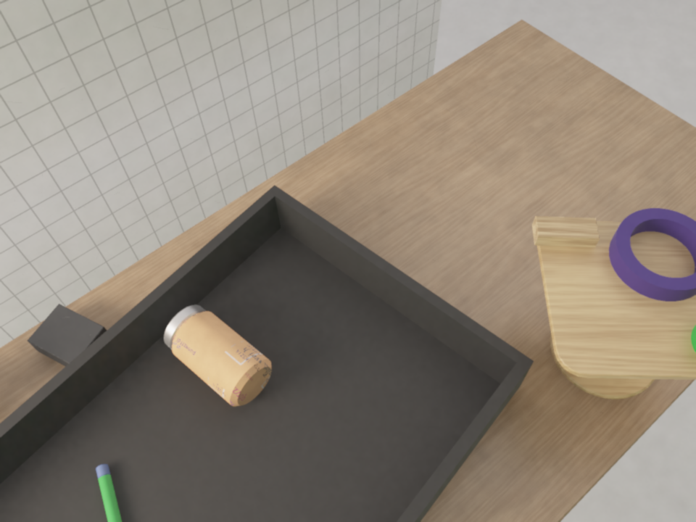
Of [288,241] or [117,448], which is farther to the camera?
[288,241]

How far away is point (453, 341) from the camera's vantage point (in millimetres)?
775

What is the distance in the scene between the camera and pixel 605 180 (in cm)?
93.7

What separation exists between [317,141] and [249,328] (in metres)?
0.621

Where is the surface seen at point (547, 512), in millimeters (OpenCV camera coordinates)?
(217, 274, 689)

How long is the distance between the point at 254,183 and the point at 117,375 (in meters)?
0.591

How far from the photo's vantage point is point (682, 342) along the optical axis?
64.2 centimetres

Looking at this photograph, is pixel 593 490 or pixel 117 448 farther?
pixel 593 490

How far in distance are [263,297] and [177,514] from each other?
28.1cm

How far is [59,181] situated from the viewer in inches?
37.90

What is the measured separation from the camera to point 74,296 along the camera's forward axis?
1150 millimetres

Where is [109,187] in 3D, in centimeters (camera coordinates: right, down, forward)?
(-39.0, -12.0, 103.5)

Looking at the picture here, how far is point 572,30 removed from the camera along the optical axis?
8.125 feet

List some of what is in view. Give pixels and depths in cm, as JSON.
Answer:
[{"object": "box", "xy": [64, 335], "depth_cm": 78.3}]

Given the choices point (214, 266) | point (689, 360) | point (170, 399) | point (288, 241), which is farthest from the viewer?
point (288, 241)

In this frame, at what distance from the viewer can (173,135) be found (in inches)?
41.49

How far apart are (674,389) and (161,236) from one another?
0.888 meters

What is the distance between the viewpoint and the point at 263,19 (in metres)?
1.019
